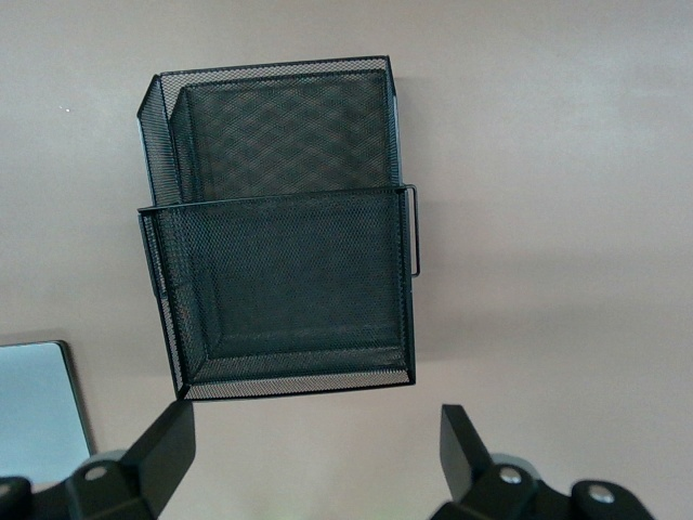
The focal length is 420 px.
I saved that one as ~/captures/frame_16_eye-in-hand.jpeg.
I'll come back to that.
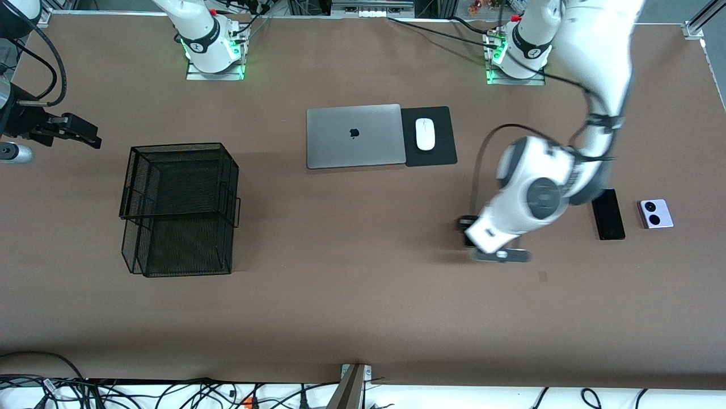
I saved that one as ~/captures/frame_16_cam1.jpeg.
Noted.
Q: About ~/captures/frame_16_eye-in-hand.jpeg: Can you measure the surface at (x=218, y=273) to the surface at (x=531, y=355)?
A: 43.9 centimetres
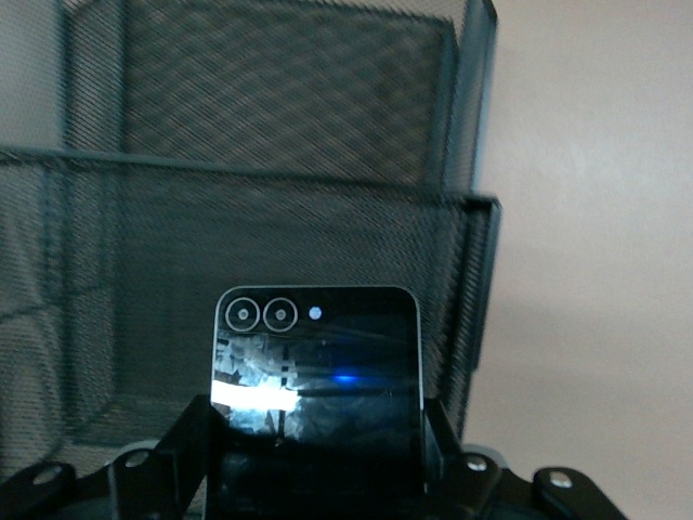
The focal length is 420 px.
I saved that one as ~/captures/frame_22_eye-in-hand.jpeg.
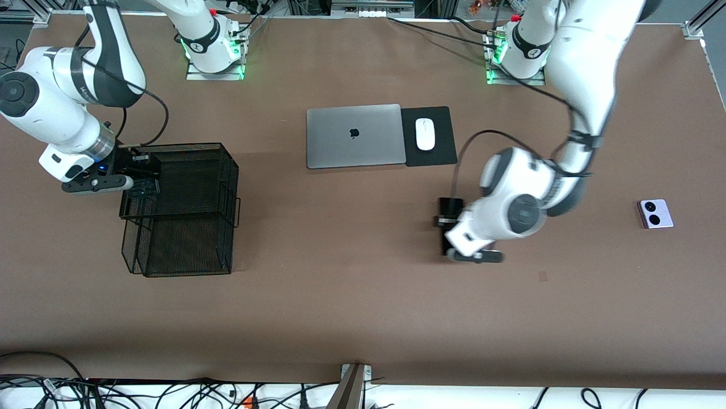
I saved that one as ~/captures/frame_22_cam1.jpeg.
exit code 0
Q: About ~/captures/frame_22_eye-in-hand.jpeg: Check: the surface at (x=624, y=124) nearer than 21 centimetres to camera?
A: no
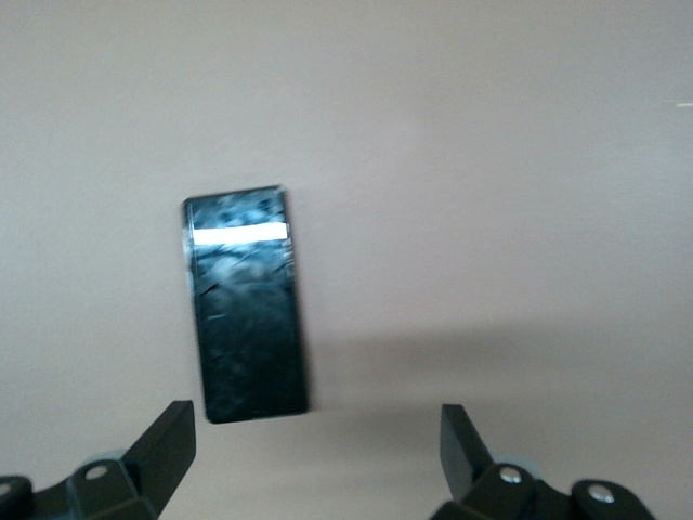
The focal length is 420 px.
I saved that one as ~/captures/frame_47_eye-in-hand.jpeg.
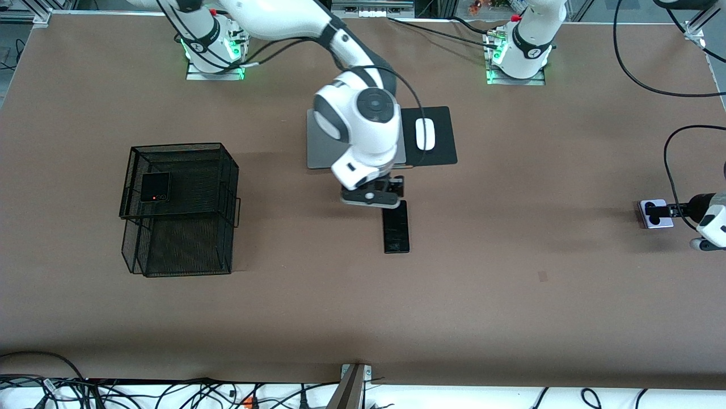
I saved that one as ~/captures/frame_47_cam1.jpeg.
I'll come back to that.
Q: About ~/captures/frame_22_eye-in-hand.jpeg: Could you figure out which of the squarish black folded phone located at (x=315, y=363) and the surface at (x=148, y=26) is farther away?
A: the surface at (x=148, y=26)
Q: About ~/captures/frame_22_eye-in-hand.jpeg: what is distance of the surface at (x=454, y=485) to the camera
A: 10.1 centimetres
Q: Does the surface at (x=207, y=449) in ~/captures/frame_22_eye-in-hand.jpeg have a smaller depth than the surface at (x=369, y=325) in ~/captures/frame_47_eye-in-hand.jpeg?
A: yes
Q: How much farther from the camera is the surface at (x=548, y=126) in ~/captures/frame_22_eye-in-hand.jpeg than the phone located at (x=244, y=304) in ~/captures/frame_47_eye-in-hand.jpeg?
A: 4.4 centimetres
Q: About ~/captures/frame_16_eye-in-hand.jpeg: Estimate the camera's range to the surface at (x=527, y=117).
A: 51.4 centimetres
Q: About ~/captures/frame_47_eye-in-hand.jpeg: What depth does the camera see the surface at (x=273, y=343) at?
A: 28.4 centimetres
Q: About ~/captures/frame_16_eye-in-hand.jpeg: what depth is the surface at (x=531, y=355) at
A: 58.2 centimetres
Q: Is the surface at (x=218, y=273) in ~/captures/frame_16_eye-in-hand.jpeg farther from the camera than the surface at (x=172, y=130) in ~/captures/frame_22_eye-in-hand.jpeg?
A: yes
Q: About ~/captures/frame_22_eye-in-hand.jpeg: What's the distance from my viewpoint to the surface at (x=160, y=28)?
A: 30.4 centimetres
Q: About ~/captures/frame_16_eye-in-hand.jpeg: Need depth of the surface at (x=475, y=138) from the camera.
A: 51.9 centimetres
